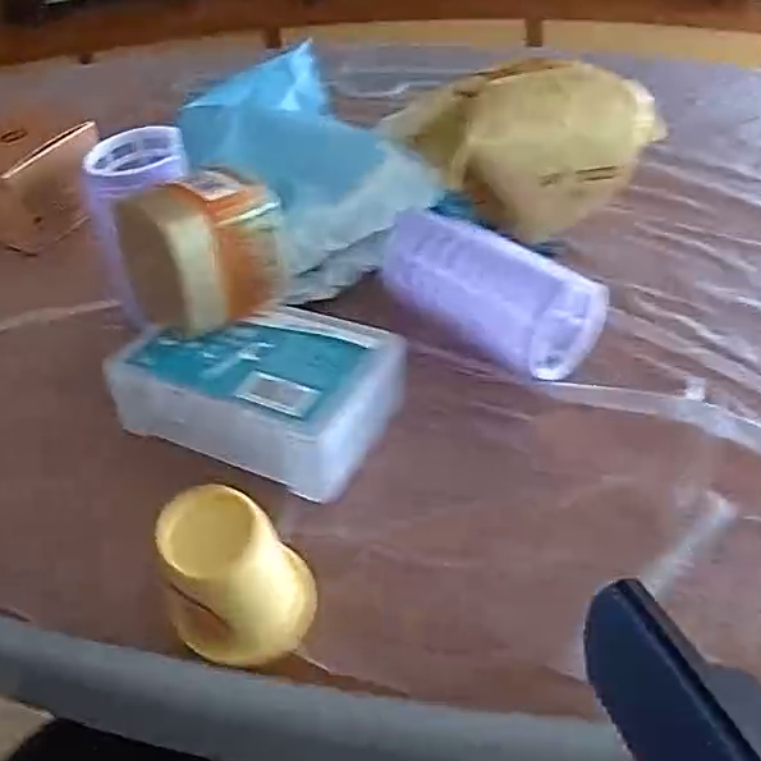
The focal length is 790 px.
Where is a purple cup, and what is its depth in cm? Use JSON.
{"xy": [494, 294], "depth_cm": 24.1}
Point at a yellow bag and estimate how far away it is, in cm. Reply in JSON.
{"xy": [545, 138], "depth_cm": 25.9}
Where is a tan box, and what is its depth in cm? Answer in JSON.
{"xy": [21, 183], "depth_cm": 34.8}
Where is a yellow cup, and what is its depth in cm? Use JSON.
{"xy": [234, 573], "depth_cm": 17.1}
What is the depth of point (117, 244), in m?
0.27
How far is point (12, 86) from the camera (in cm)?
58.6
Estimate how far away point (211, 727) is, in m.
0.17
